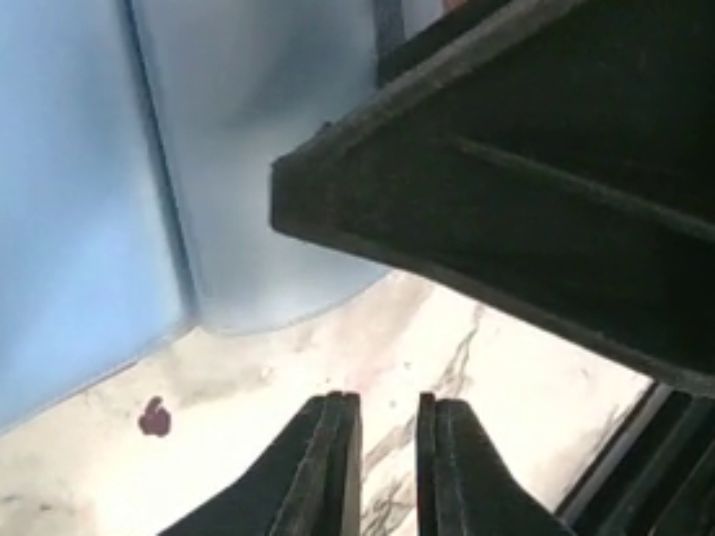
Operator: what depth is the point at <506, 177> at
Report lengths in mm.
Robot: 152 mm.
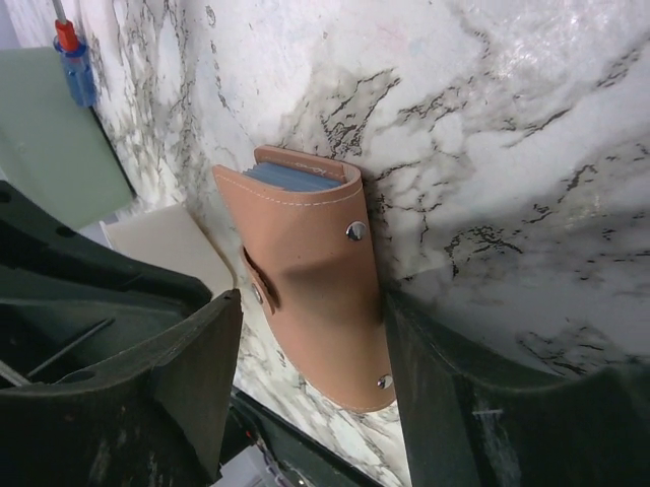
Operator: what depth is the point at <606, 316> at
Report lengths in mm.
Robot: 88 mm.
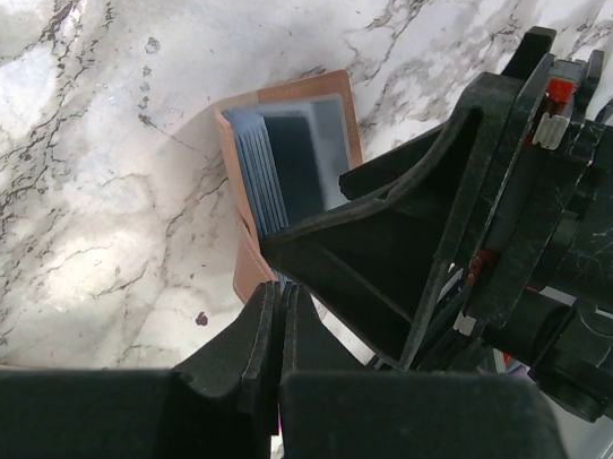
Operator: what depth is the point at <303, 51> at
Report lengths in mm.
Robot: 261 mm.
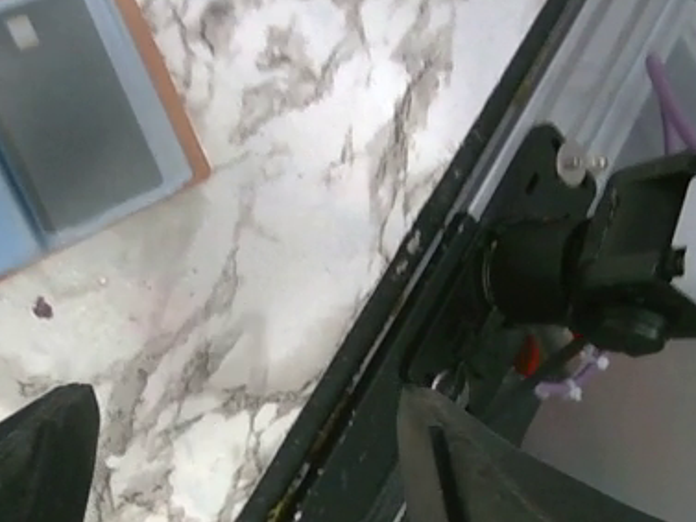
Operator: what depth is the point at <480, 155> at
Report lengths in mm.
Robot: 461 mm.
